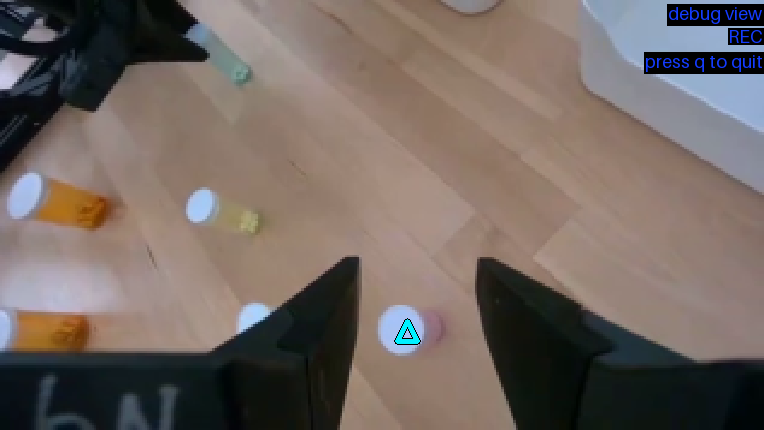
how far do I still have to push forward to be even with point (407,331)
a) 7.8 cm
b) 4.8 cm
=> a
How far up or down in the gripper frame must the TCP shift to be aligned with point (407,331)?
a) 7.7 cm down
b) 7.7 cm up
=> a
